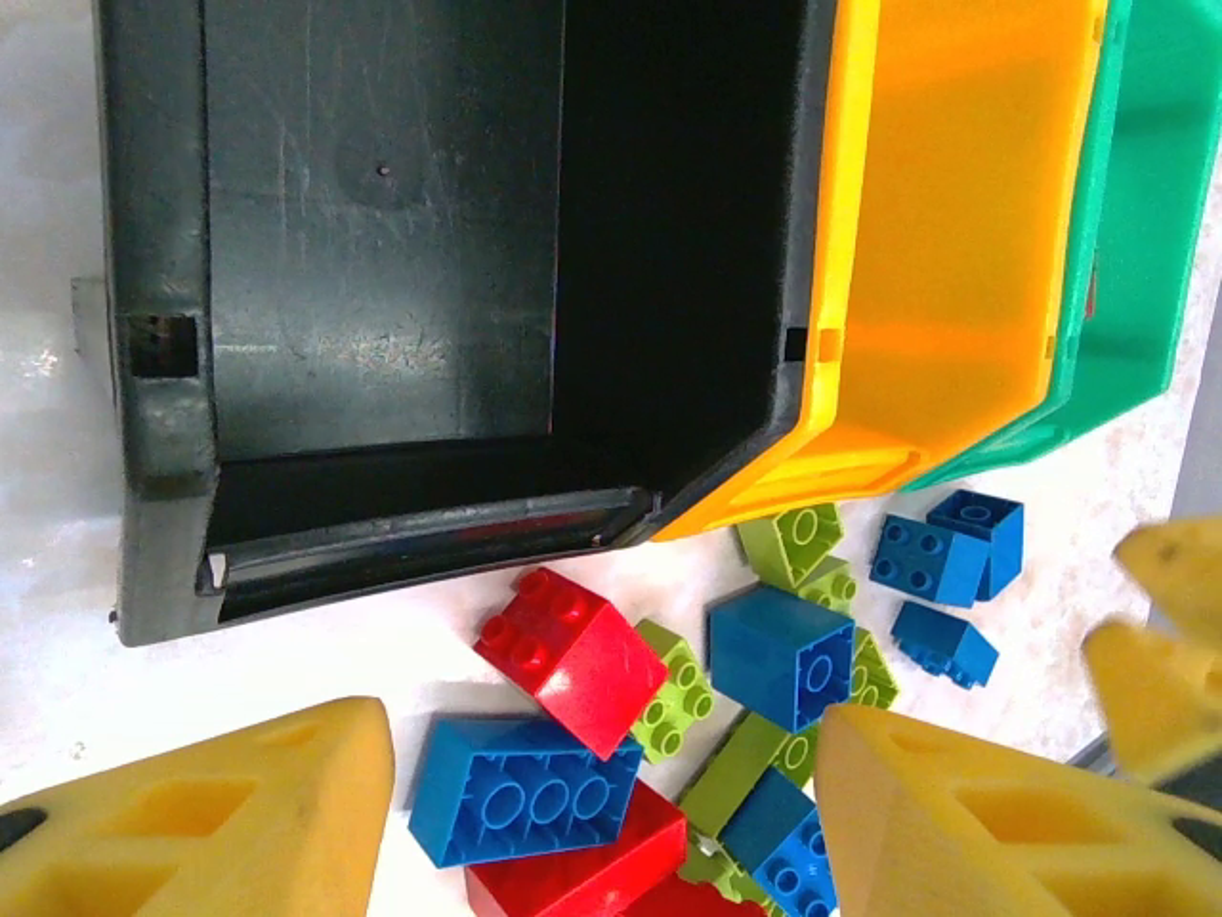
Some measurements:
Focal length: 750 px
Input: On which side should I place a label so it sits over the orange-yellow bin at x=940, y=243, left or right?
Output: right
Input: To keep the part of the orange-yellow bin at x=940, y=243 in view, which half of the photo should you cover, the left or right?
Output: left
